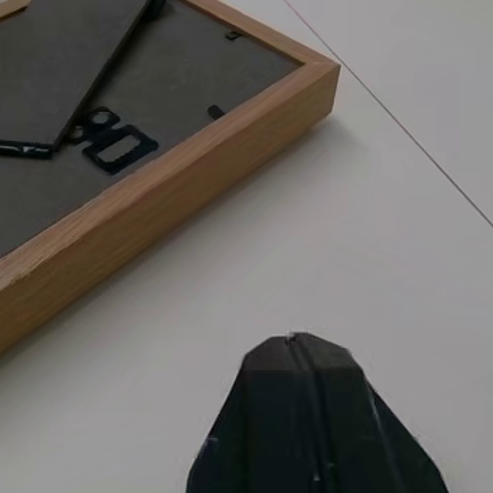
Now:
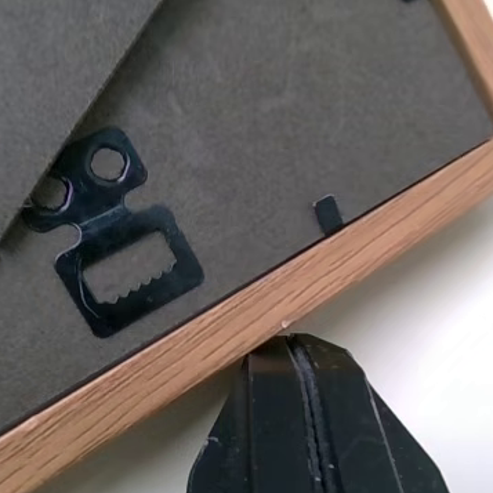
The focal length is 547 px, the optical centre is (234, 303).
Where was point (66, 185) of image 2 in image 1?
moved
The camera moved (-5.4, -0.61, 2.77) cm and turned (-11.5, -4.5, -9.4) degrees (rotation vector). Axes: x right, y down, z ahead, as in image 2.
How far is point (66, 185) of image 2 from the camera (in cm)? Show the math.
Match in image 1: it moved, so can't triangulate
Estimated depth ~ 9.2 cm
